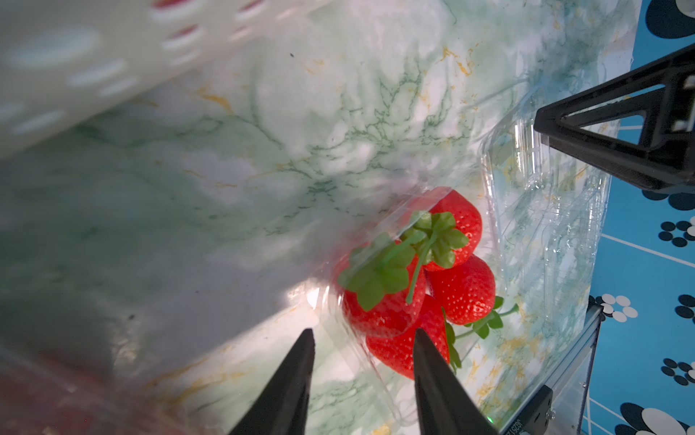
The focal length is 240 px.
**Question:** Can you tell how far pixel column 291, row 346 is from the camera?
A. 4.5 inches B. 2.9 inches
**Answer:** A.

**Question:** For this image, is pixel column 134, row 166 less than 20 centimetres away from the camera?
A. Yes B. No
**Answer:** A.

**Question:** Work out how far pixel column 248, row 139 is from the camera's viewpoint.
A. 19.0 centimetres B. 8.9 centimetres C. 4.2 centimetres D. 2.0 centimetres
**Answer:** B.

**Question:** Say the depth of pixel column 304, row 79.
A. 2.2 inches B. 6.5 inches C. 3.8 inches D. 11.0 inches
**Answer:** C.

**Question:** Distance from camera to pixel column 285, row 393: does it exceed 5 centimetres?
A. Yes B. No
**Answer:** A.

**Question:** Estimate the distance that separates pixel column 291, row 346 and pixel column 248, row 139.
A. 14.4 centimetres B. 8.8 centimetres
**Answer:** B.

